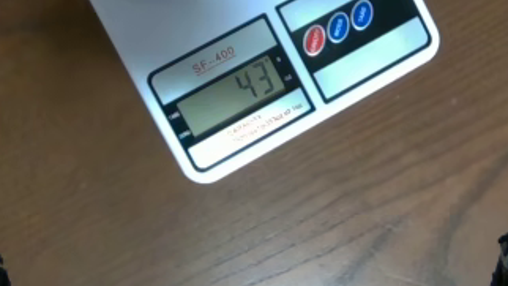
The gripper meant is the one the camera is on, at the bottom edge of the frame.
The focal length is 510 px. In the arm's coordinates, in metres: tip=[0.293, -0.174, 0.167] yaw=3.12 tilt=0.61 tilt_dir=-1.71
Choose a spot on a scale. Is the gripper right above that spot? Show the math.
Scale: pixel (264, 15)
Going straight down, the gripper lands at: (221, 210)
Offset right in the image: about 0.020 m
Offset up in the image: about 0.098 m
Image right, in the arm's axes = (cos(yaw), sin(yaw)) = (cos(3.12), sin(3.12)) = (-1.000, 0.022)
Image up, in the arm's axes = (-sin(yaw), cos(yaw)) = (-0.022, -1.000)
Move = offset right * image right + offset up * image up = 0.020 * (-1.000, 0.022) + 0.098 * (-0.022, -1.000) = (-0.022, -0.098) m
New position = tip + move = (0.293, -0.174) + (-0.022, -0.098) = (0.271, -0.272) m
Distance to move = sqrt((-0.022)^2 + (-0.098)^2) = 0.100 m
Lined up (within 0.02 m)? 0.100 >= 0.02, so no
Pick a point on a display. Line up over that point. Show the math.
Display: pixel (250, 86)
Going straight down, the gripper lands at: (221, 210)
Offset right in the image: about 0.013 m
Offset up in the image: about 0.062 m
Image right, in the arm's axes = (cos(yaw), sin(yaw)) = (cos(3.12), sin(3.12)) = (-1.000, 0.022)
Image up, in the arm's axes = (-sin(yaw), cos(yaw)) = (-0.022, -1.000)
Move = offset right * image right + offset up * image up = 0.013 * (-1.000, 0.022) + 0.062 * (-0.022, -1.000) = (-0.014, -0.062) m
New position = tip + move = (0.293, -0.174) + (-0.014, -0.062) = (0.279, -0.236) m
Distance to move = sqrt((-0.014)^2 + (-0.062)^2) = 0.064 m
Already lined up (within 0.02 m)? 0.064 >= 0.02, so no
